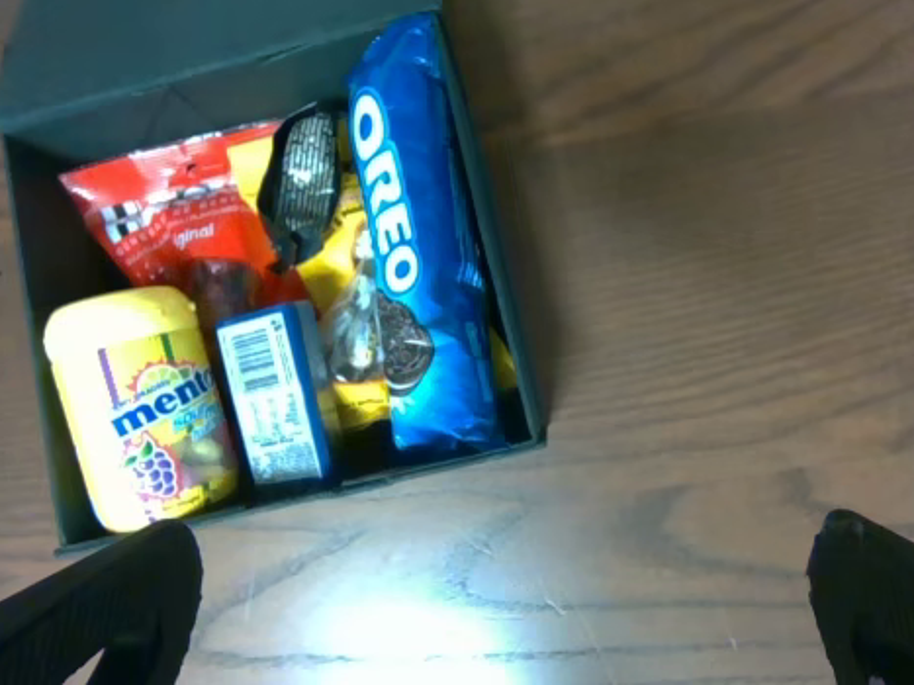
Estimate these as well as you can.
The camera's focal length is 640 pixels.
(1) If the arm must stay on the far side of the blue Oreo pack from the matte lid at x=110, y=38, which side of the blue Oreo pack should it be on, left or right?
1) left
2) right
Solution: 2
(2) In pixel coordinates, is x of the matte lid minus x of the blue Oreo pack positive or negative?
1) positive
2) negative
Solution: 2
